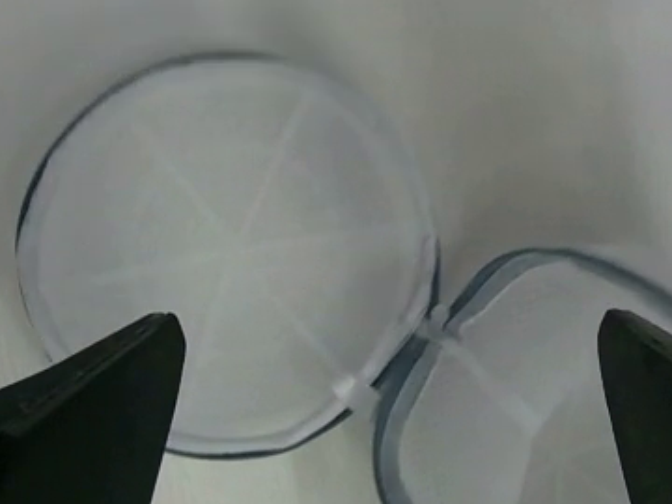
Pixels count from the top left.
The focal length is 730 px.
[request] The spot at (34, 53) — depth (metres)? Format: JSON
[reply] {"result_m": 0.283}
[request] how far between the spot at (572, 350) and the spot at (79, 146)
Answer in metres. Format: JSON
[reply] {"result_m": 0.244}
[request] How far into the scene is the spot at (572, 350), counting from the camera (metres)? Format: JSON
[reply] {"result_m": 0.356}
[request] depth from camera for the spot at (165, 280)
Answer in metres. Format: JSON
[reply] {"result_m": 0.302}
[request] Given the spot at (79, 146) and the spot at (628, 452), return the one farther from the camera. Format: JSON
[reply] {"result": "spot at (79, 146)"}
